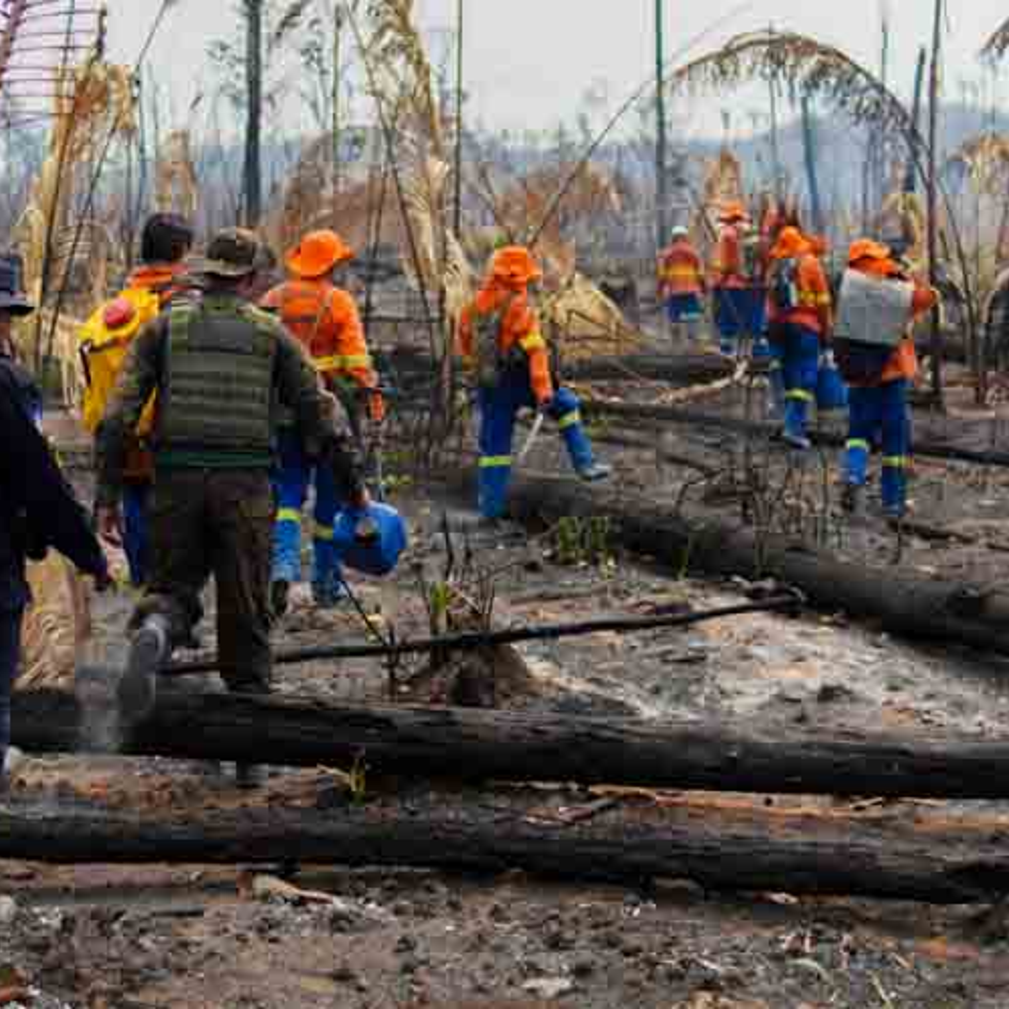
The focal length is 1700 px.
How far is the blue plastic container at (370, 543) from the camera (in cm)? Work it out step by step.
Endpoints: (332, 538), (408, 538)
Real span ≈ 25.4 cm
Apparent span = 408 − 332 = 76 px
Distance = focal length × real span / apparent span = 1700 × 25.4 / 76 = 568.2 cm
